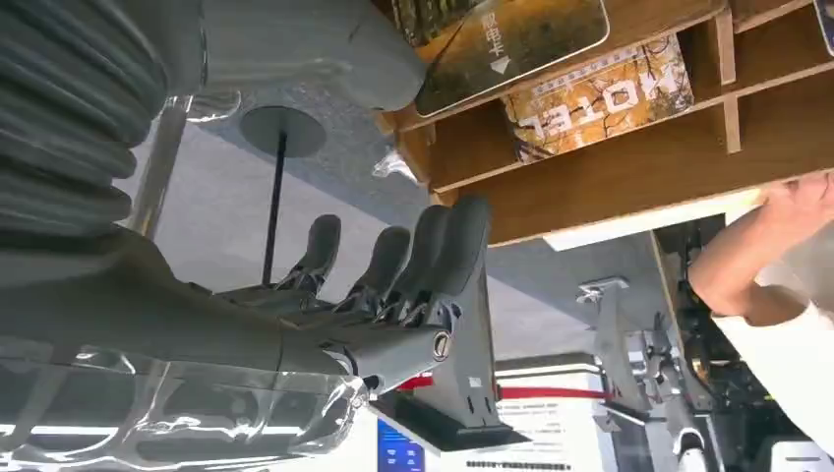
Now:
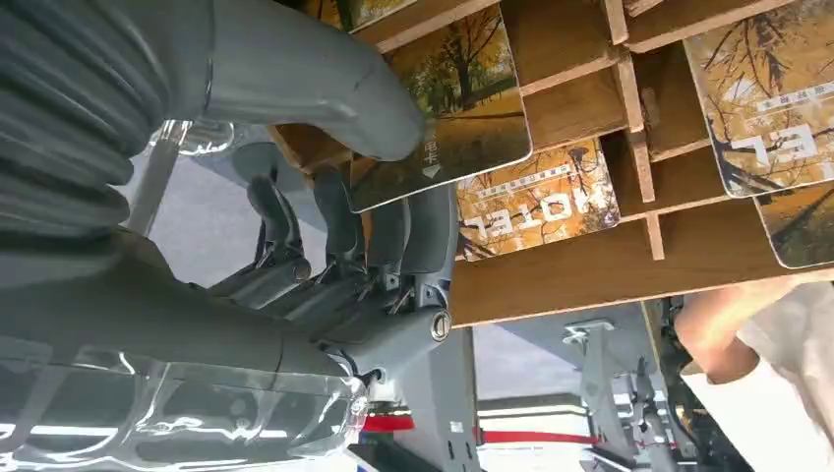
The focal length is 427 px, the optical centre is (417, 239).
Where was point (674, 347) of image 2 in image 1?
[691, 300]
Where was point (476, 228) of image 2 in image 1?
[532, 128]
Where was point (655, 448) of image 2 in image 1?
[671, 400]
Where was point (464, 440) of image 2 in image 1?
[483, 394]
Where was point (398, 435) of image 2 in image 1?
[418, 391]
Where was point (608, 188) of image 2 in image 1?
[680, 68]
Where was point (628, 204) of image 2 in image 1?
[703, 88]
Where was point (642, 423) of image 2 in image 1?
[658, 376]
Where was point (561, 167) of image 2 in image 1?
[625, 50]
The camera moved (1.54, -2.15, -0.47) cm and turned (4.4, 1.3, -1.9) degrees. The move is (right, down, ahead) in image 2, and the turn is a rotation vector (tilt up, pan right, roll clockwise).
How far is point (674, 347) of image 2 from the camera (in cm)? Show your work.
In image 1: (691, 300)
Lens distortion: small
With the camera's turn undone = (691, 300) rotated by (-4.4, -1.3, 1.9) degrees = (679, 342)
Parallax in x = 679 − 674 = 5 px, too small to triangulate
Depth ≈ 176.4 cm
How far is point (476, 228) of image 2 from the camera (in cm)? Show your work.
In image 1: (532, 128)
Lens distortion: small
With the camera's turn undone = (532, 128) rotated by (-4.4, -1.3, 1.9) degrees = (523, 167)
Parallax in y = 167 − 228 = -61 px
Pixels from centre = 167 − 239 = -72 px
Depth = (focal length × move down − pixels from centre × move ahead) ÷ parallax = (427 × (-2.15) − (-72) × (-0.47)) ÷ (-61) = (-918.05 − 33.84) ÷ (-61) = -951.89 ÷ (-61) = 15.6 cm
